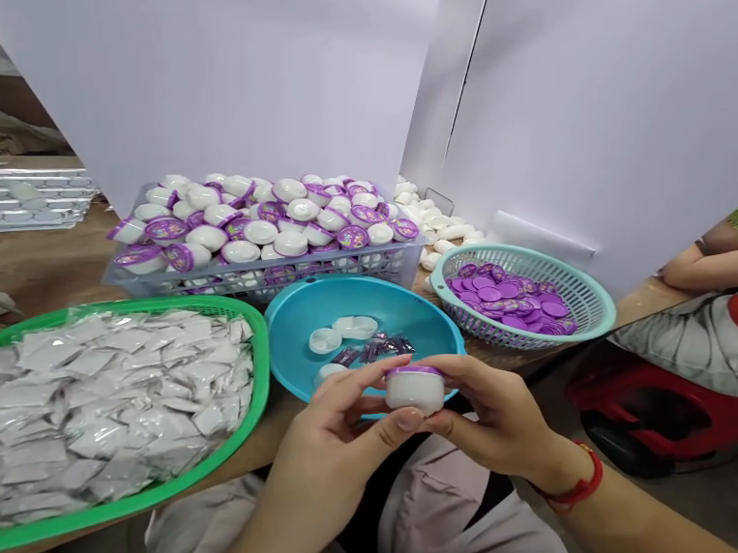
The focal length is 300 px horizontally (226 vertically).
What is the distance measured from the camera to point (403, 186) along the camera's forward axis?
34.14 inches

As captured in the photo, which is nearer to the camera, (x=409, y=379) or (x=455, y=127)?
(x=409, y=379)

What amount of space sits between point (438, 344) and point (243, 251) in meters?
0.318

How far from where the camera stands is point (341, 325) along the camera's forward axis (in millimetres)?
464

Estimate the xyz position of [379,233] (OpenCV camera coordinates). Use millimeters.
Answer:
(18, -84, 444)

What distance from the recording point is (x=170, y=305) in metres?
0.411

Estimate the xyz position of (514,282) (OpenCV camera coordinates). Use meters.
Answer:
(0.298, 0.017, 0.592)

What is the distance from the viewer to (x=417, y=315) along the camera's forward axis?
465 millimetres

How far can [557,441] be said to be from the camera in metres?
0.211

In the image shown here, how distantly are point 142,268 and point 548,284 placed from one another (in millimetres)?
664

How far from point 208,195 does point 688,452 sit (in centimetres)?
161.7

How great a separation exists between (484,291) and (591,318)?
18.8 cm

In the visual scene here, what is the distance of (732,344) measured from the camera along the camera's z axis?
66.9cm

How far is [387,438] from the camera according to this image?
0.187 metres

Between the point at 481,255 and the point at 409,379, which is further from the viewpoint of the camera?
the point at 481,255

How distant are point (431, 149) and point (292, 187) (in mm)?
518

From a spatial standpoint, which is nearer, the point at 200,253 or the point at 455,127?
the point at 200,253

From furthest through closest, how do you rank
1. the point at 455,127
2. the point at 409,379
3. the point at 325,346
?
the point at 455,127 > the point at 325,346 > the point at 409,379

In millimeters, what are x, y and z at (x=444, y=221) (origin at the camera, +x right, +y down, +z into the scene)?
(195, -186, 753)

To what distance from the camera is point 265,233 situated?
1.355ft

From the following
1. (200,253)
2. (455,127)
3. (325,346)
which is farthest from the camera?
(455,127)

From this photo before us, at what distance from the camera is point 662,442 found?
0.918 meters

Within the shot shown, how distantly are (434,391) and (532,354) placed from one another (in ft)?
1.142
